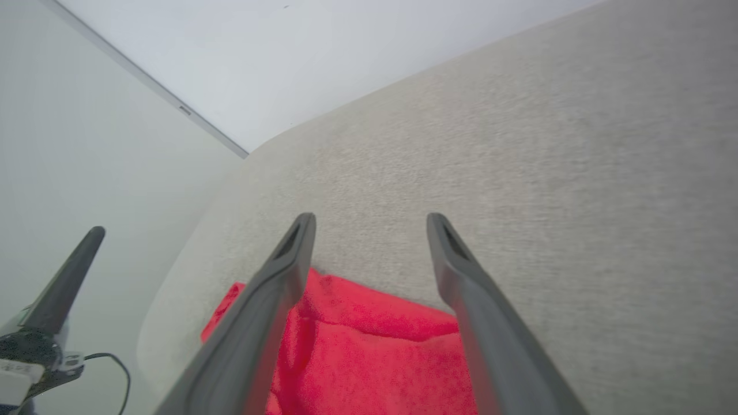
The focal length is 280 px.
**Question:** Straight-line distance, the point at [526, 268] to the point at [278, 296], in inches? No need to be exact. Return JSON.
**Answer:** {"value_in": 6}

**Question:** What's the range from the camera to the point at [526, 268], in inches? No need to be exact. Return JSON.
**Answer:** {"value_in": 6}

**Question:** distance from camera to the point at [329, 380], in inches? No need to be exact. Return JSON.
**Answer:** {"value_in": 7}

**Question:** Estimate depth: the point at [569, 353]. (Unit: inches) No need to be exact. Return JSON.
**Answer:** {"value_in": 5}

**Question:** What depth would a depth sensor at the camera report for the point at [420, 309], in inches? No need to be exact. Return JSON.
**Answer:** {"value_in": 7}

